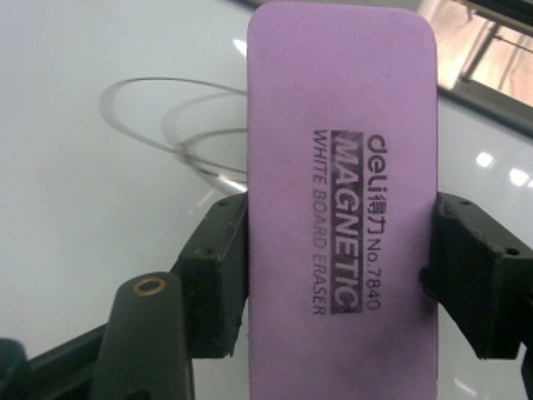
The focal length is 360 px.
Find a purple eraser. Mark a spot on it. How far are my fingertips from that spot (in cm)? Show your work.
Where the fingertips would meet: at (335, 227), depth ~ 11.2 cm
Purple eraser: at (343, 164), depth ~ 9.3 cm
Forward = object depth - fingertip depth = 9.3 - 11.2 = -1.9 cm
Right of the fingertips ~ 0.1 cm
Down from the fingertips ~ -1.8 cm
Straight-line distance = sqrt(forward**2 + right**2 + down**2) = sqrt((-1.9)**2 + 0.1**2 + (-1.8)**2) = 2.6 cm
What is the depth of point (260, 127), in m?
0.093
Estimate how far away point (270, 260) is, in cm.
9.4
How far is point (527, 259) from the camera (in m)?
0.070
